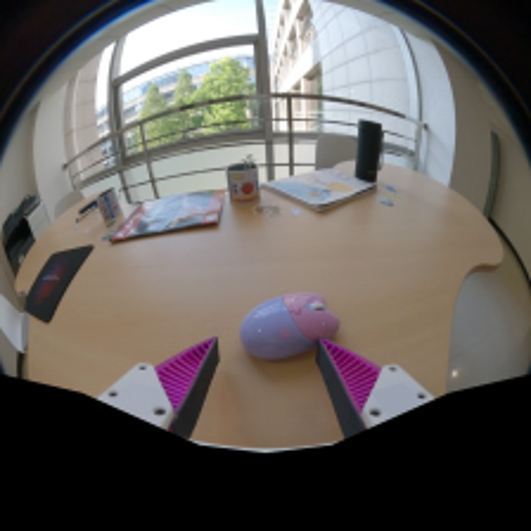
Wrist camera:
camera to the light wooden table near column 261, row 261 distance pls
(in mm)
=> 308 mm
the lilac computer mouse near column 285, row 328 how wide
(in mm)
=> 61 mm
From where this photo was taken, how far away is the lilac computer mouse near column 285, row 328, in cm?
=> 18.1 cm
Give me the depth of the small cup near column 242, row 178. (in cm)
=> 41.5 cm
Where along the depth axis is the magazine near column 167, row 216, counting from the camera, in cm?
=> 43.6 cm
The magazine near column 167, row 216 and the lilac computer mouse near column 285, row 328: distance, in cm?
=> 39.3 cm
